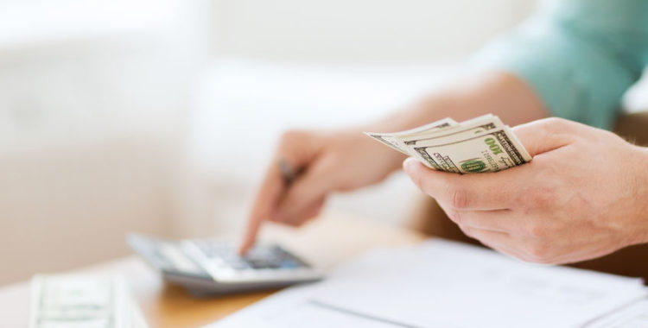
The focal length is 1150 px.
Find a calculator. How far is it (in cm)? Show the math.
Pixel: (221, 265)
Opposite edges: (131, 248), (321, 277)
Size in pixels = sqrt((321 - 131)**2 + (277 - 248)**2) = 192 px
Actual size ~ 15.5 cm
Distance = focal length * actual size / size in pixels = 1150 * 15.5 / 192 = 92.8 cm
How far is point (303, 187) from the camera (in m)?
0.99
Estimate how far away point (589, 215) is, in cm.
74.9
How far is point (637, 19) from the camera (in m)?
1.11
